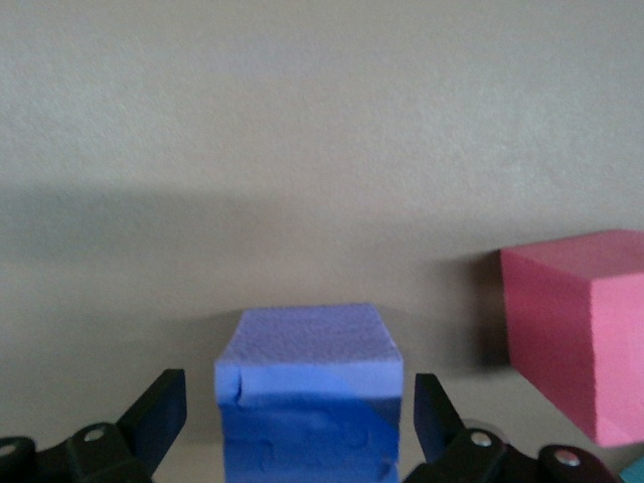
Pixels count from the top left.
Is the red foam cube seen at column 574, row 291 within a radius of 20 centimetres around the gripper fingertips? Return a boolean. True
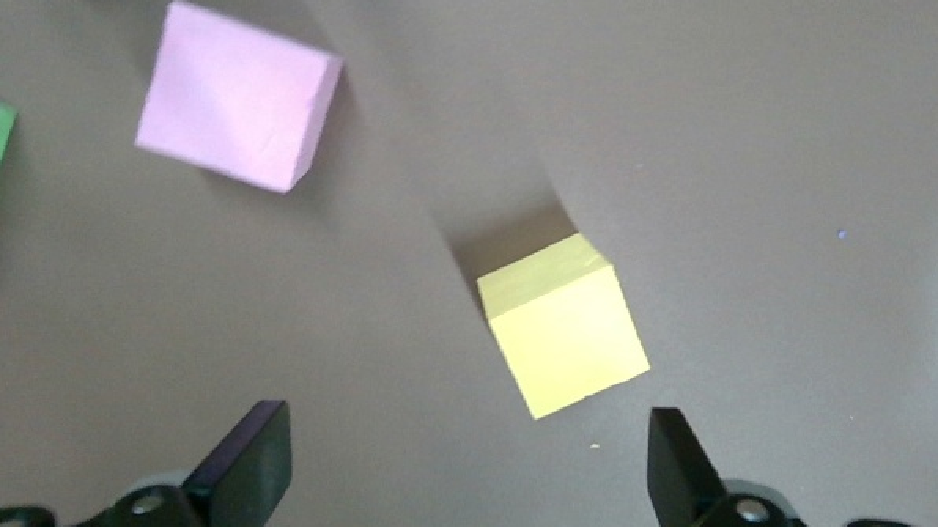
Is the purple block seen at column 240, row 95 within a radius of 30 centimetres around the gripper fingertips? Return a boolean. True
